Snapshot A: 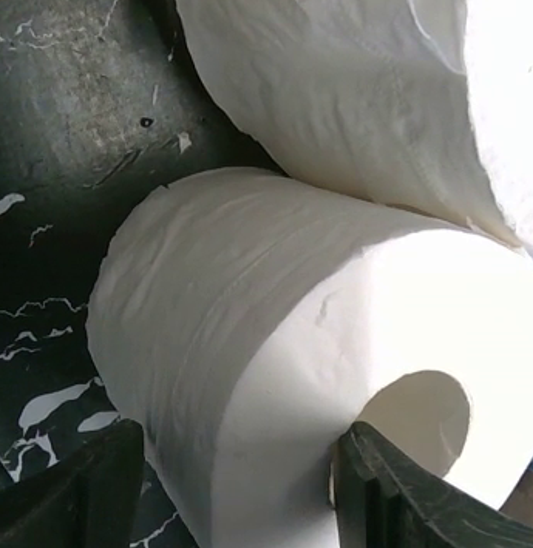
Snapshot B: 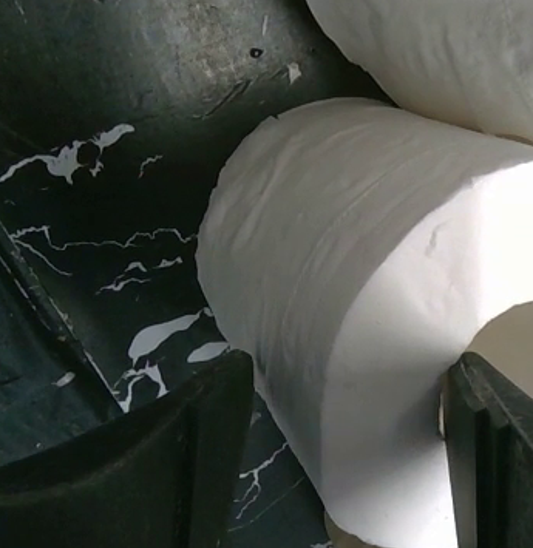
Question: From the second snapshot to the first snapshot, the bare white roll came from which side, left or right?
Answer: right

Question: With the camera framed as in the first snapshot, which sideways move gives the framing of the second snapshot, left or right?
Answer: left

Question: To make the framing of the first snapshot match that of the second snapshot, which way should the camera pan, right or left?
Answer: left

